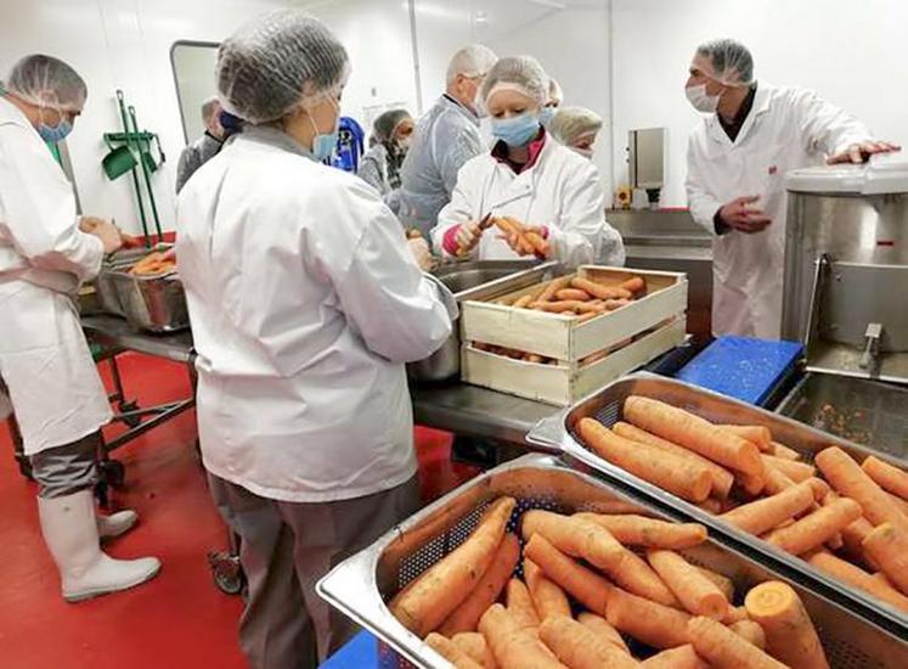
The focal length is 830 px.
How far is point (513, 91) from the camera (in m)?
2.050
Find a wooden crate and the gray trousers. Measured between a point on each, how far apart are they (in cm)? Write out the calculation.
Wooden crate: at (568, 329), depth ≈ 143.5 cm
Gray trousers: at (67, 467), depth ≈ 216.5 cm
Difference across the image ≈ 125.9 cm
Depth difference = 216.5 − 143.5 = 73.0 cm
Total distance = √(difference across the image² + depth difference²) = √(125.9² + 73.0²) = 145.5 cm
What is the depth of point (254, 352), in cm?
141.6
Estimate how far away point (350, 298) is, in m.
1.359
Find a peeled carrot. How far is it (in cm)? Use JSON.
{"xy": [693, 433], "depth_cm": 117.7}
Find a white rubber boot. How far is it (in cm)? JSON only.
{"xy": [86, 550], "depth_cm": 225.3}
